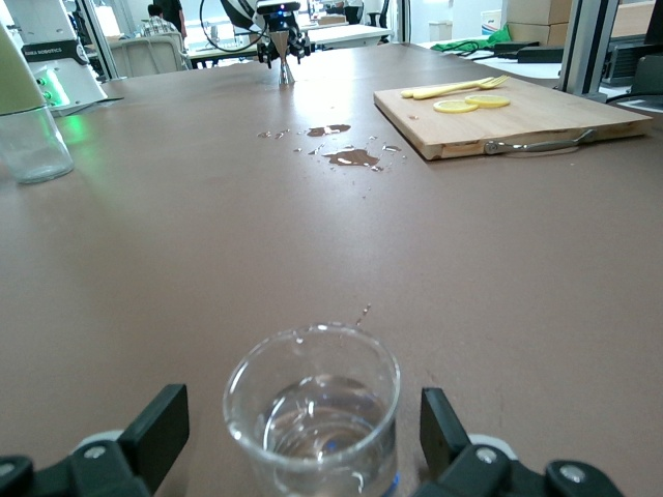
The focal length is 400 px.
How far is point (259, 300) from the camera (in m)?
0.241
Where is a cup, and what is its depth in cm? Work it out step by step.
Location: (312, 396)
Edges: (224, 410), (395, 410)
Span in the image = 395 - 224 = 171 px
Actual span ≈ 7.2 cm
Depth = focal length · actual span / span in the image = 400 · 7.2 / 171 = 16.8 cm
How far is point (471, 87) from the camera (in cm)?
61.6
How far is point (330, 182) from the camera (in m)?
0.394
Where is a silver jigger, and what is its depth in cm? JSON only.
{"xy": [280, 36], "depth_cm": 91.9}
